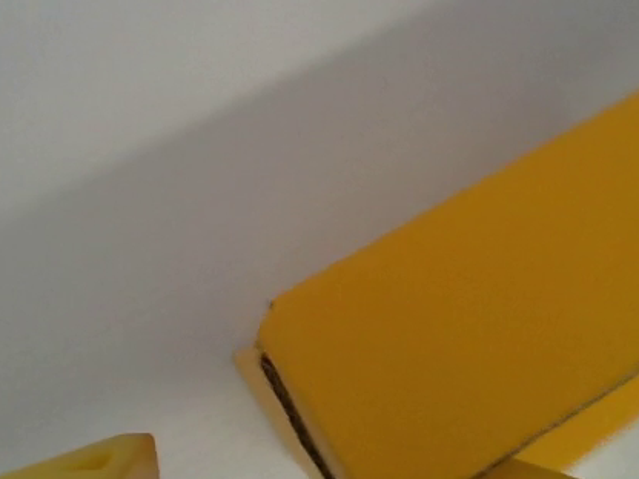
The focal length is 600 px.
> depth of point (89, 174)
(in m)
That's 0.193 m.
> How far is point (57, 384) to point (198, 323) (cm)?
The distance is about 4.8 cm.
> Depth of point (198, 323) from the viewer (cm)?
That's 19.2 cm.
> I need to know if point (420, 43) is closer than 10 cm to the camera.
no
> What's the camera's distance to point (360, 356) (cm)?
Roughly 9.5 cm.
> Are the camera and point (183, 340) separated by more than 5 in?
yes
